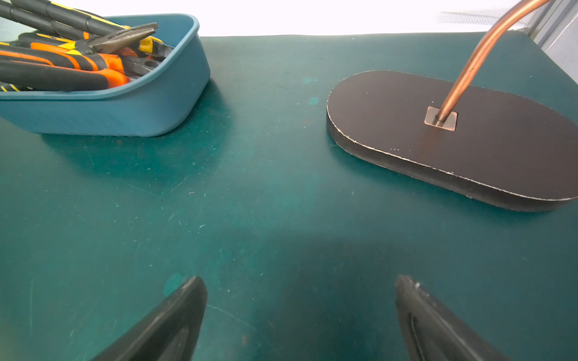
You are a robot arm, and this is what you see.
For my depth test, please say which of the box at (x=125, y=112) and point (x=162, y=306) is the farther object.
The box at (x=125, y=112).

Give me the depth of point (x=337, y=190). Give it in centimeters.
18.6 cm.

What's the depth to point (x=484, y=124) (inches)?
7.6 in.

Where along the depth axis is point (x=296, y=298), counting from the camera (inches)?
5.5 in.

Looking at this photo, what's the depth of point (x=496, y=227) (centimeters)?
15.7 cm.

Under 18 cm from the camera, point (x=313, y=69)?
No.

